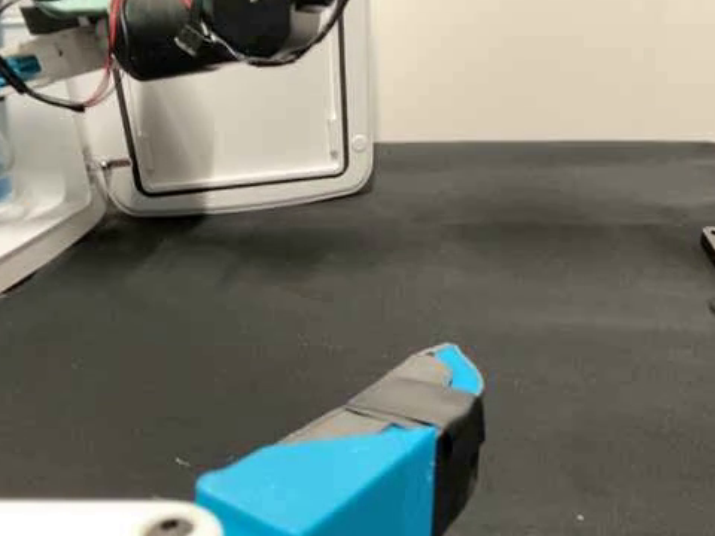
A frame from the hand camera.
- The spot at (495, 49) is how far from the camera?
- around 80.2cm
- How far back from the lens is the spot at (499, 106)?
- around 82.8cm
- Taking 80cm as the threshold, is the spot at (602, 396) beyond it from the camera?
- no
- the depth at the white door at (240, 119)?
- around 64.8cm
